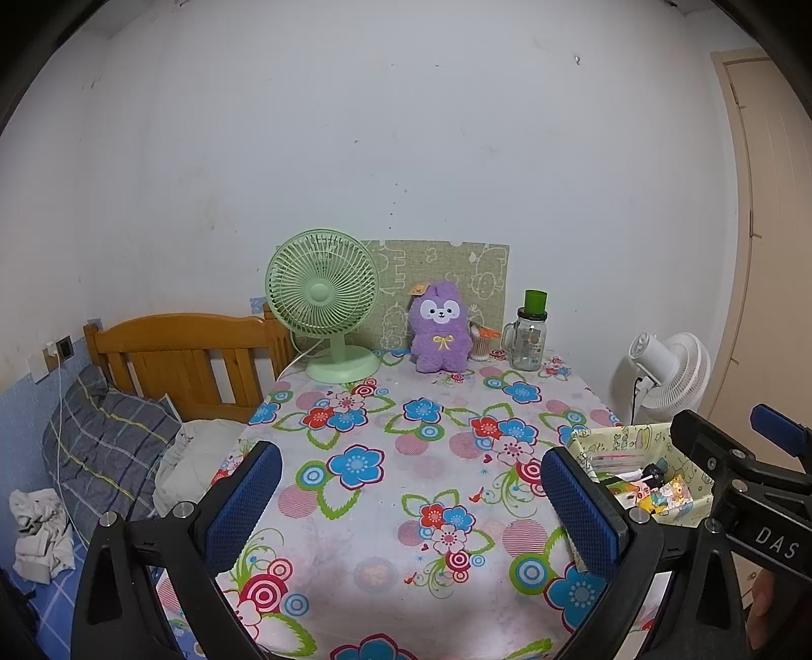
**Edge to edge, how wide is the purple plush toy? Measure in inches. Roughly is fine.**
Around 5 in across.

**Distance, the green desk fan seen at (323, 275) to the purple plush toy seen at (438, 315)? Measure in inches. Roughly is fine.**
Looks like 11 in.

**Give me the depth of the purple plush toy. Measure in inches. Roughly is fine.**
It's roughly 28 in from the lens.

